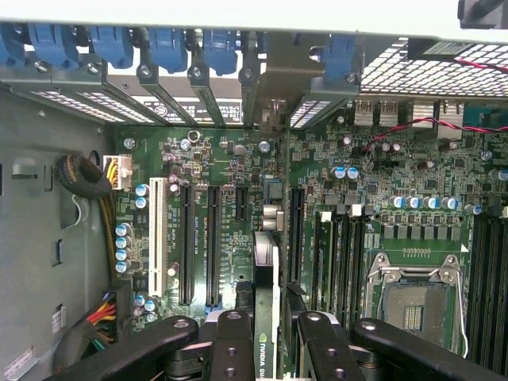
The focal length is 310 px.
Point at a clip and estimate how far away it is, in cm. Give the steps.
Position in the image: (111, 44)
Edges: (93, 47), (132, 47)
Size in the image = 132 − 93 = 39 px
True size ≈ 1.3 cm
Depth = focal length × true size / size in the image = 310 × 1.3 / 39 = 10.3 cm
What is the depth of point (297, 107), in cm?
15.3
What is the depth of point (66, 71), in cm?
12.2
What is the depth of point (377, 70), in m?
0.15
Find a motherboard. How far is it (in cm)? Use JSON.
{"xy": [238, 167], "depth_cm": 23.5}
